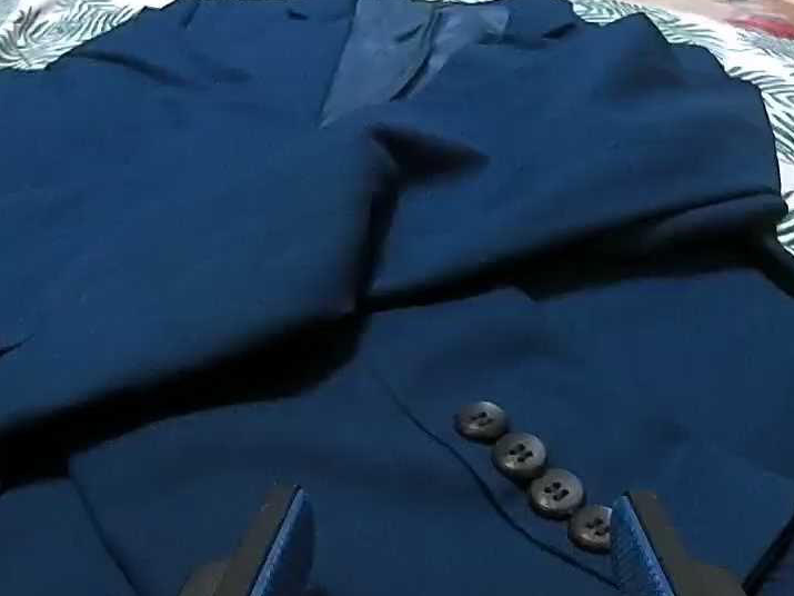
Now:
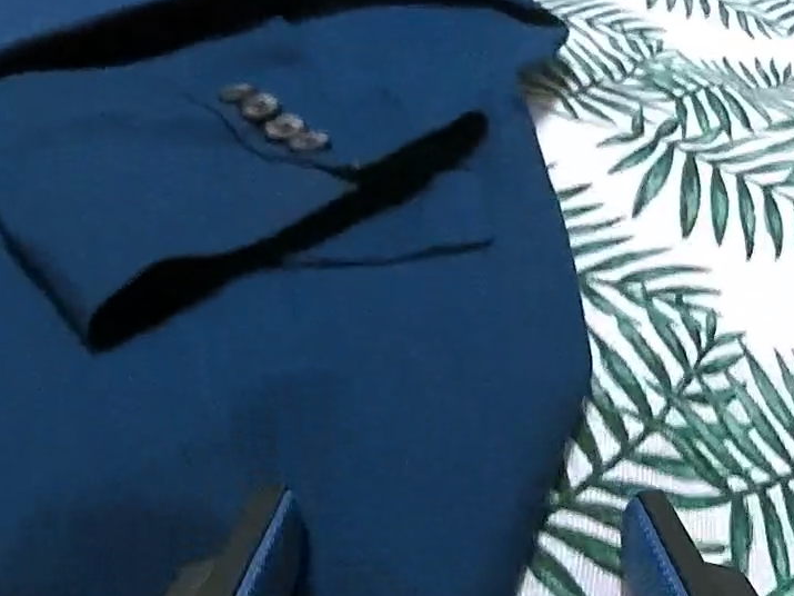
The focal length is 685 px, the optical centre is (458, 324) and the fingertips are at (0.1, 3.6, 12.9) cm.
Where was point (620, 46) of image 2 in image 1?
out of view
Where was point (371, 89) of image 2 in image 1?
[648, 419]
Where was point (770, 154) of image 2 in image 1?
out of view
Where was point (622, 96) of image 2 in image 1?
out of view
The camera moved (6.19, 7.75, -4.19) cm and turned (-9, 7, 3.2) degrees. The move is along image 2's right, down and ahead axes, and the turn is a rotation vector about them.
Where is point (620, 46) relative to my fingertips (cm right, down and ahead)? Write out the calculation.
Same point in image 1: out of view, so can't triangulate
Depth by eye ≈ 30.9 cm
Right of the camera ≈ 7.9 cm
Down from the camera ≈ -13.6 cm
From the fingertips = (right, down, depth) - fingertips = (7.9, -13.6, 30.9) - (0.1, 3.6, 12.9) = (7.8, -17.2, 18.0) cm
Between the fingers? no
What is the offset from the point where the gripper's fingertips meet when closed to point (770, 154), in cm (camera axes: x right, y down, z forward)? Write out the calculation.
Same point in image 1: out of view, so can't triangulate
Depth by eye ≈ 25.1 cm
Right of the camera ≈ 12.6 cm
Down from the camera ≈ -6.9 cm
From the fingertips = (right, down, depth) - fingertips = (12.6, -6.9, 25.1) - (0.1, 3.6, 12.9) = (12.5, -10.5, 12.2) cm
Between the fingers? no
